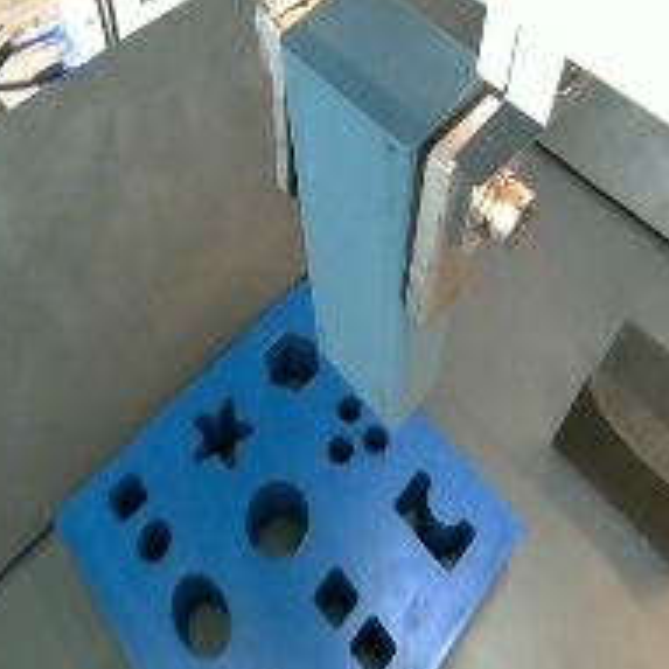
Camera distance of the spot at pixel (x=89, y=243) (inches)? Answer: 16.5 inches.
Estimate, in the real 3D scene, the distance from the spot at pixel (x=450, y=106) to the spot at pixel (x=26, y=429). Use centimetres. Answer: Around 39.3 centimetres.
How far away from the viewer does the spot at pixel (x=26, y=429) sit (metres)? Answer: Around 0.402 metres.
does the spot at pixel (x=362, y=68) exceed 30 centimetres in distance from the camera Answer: no
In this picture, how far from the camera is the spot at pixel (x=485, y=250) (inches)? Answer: Somewhere near 21.8 inches.
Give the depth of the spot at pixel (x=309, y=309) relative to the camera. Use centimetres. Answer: Around 45.4 centimetres.
